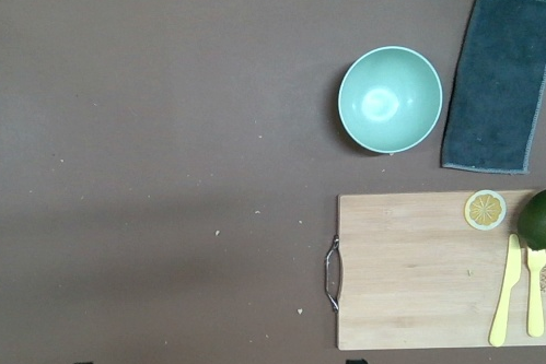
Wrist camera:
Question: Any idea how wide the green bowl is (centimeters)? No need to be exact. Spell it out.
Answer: Thirteen centimetres.

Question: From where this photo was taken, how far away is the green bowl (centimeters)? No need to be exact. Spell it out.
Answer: Fifty-eight centimetres.

